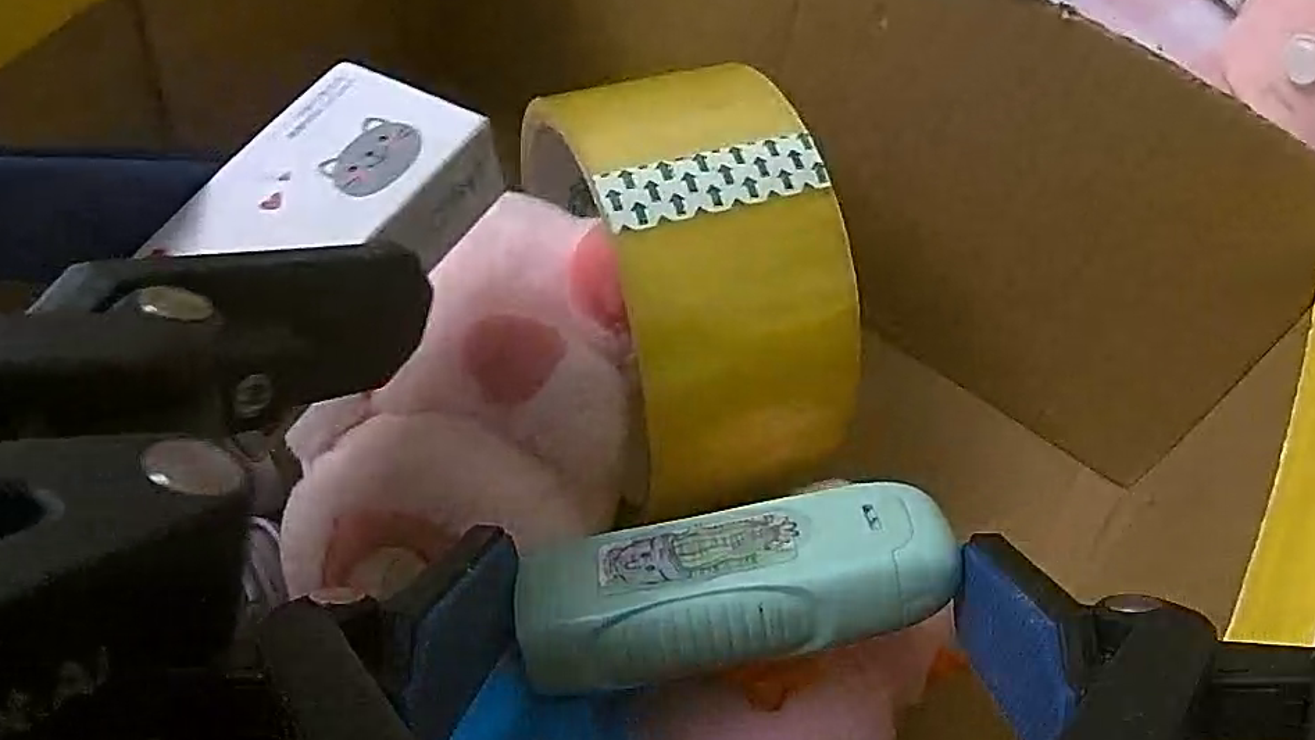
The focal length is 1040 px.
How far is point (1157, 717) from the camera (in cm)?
7.2
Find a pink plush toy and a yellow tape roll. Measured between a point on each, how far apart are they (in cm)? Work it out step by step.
Pink plush toy: at (508, 422), depth ≈ 17.0 cm
Yellow tape roll: at (701, 171), depth ≈ 18.3 cm
Gap in the image plane ≈ 5.4 cm
Depth gap = 18.3 − 17.0 = 1.3 cm
Distance = √(gap in the image plane² + depth gap²) = √(5.4² + 1.3²) = 5.6 cm
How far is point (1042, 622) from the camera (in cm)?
10.2
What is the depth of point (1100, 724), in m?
0.071
